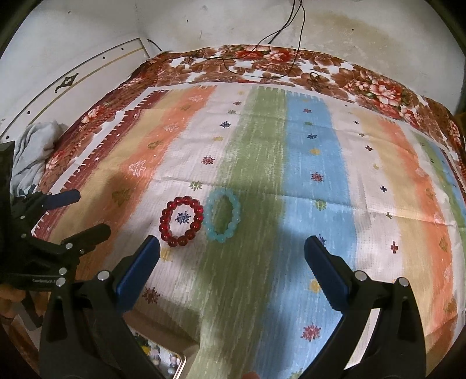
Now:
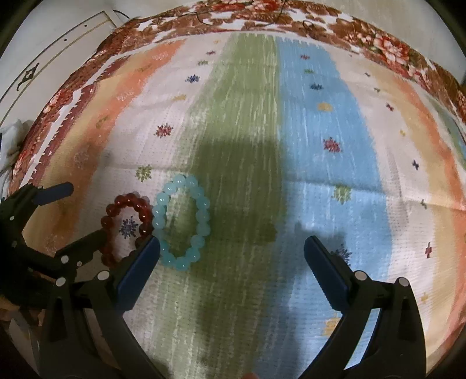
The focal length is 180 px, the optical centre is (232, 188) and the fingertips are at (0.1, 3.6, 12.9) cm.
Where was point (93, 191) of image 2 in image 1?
[150, 193]
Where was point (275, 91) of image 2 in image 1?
[283, 139]
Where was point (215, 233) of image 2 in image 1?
[243, 222]
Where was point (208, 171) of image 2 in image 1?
[239, 187]
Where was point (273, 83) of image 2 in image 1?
[281, 133]
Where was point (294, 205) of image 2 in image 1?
[289, 209]
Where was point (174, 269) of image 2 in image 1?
[215, 242]
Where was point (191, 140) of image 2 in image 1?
[227, 168]
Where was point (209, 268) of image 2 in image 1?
[238, 241]
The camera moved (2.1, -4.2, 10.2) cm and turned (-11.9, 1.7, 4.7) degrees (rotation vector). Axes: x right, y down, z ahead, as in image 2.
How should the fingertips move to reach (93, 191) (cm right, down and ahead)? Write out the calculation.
Same point in image 1: (150, 193)
Lens distortion: too large to triangulate
Depth by eye ≈ 16.4 cm
Right of the camera ≈ -16.4 cm
Down from the camera ≈ 0.4 cm
Offset = (right, down, depth) − fingertips = (-16.4, 0.4, 16.4) − (0.1, 3.6, 12.9) = (-16.5, -3.2, 3.5) cm
Between the fingers? no
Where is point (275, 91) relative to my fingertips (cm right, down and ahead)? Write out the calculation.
Same point in image 1: (283, 139)
Lens distortion: too large to triangulate
Depth by eye ≈ 21.0 cm
Right of the camera ≈ 5.7 cm
Down from the camera ≈ -13.0 cm
Offset = (right, down, depth) − fingertips = (5.7, -13.0, 21.0) − (0.1, 3.6, 12.9) = (5.6, -16.6, 8.1) cm
Between the fingers? no
